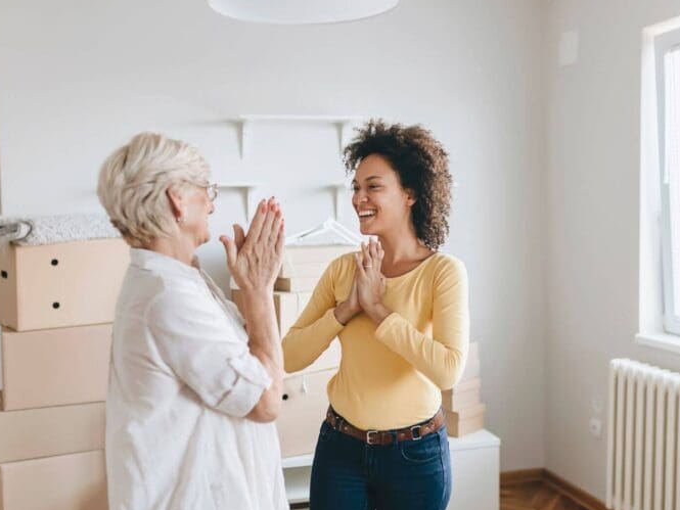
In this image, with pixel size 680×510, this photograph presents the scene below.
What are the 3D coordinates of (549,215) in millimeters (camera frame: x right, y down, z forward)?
(1053, -200, 3818)

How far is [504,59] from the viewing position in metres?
3.77

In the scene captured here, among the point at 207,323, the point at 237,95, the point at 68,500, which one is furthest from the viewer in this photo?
the point at 237,95

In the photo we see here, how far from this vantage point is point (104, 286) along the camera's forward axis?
9.07 feet

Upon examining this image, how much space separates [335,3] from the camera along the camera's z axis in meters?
1.55

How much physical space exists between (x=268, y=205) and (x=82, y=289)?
147 centimetres

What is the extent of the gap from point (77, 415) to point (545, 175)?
2462mm

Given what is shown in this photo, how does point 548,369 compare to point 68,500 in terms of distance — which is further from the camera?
point 548,369

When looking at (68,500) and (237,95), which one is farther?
(237,95)

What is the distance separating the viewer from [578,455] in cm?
363

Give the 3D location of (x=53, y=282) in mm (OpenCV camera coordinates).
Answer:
(-997, 96, 2674)

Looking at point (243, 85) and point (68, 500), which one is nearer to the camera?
point (68, 500)

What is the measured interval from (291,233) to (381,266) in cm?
152

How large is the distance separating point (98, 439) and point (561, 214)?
2.34 m

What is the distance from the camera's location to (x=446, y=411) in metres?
3.35

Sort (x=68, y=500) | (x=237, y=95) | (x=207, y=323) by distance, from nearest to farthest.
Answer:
(x=207, y=323)
(x=68, y=500)
(x=237, y=95)

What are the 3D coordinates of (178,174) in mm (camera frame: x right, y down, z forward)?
(-288, -144, 1368)

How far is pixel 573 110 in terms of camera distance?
11.8 ft

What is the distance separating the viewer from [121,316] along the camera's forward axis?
1368mm

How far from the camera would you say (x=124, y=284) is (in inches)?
54.7

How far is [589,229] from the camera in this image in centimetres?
350

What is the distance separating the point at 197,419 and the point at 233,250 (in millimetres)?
314

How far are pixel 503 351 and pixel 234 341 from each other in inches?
106
